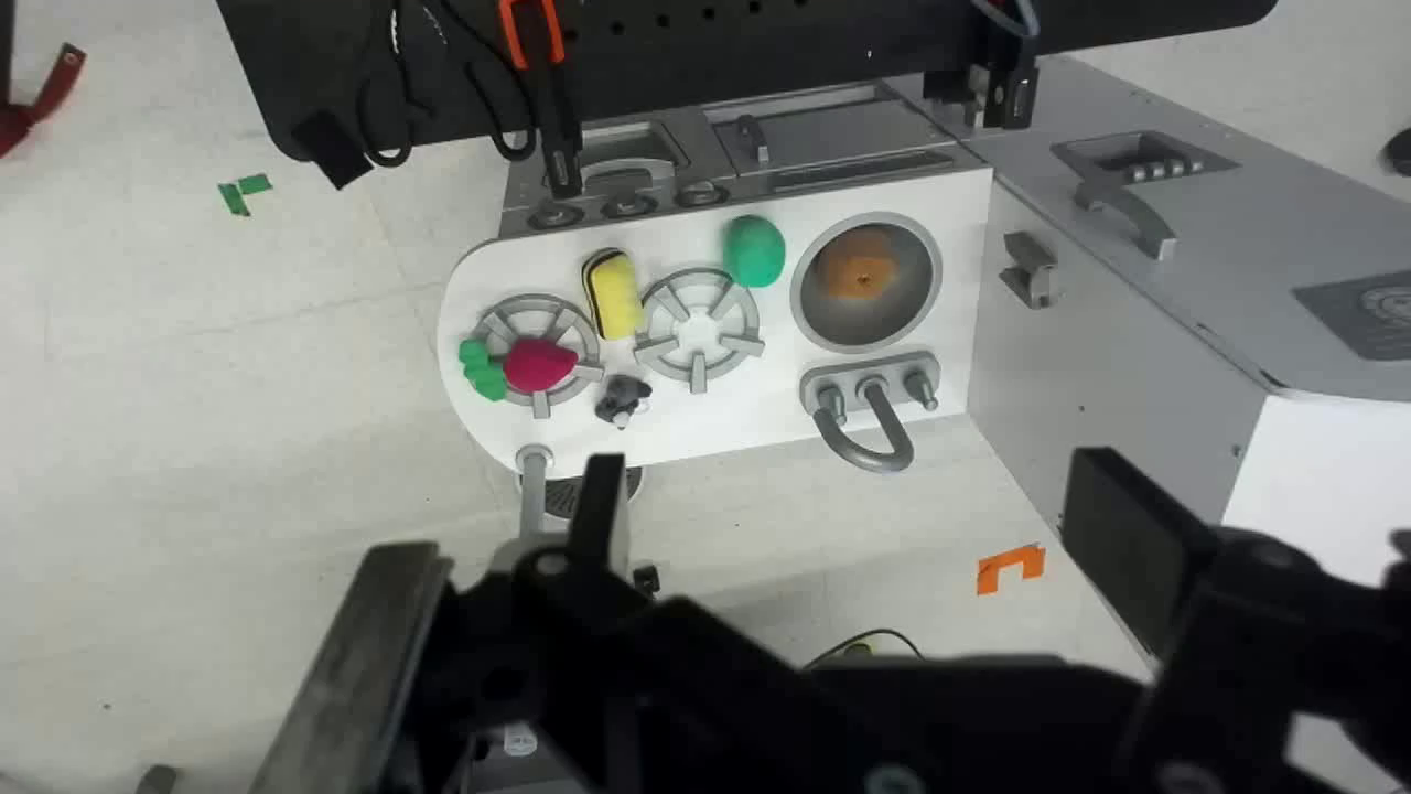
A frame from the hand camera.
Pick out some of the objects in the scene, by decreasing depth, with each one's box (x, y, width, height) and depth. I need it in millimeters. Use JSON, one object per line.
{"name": "orange tape", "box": [977, 545, 68, 51], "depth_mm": 2004}
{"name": "gray plush mouse", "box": [594, 375, 59, 55], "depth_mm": 880}
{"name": "orange toy food", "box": [820, 228, 77, 72], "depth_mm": 846}
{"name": "green toy ball", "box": [724, 216, 62, 72], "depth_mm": 779}
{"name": "white toy kitchen", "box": [438, 58, 973, 524], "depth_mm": 618}

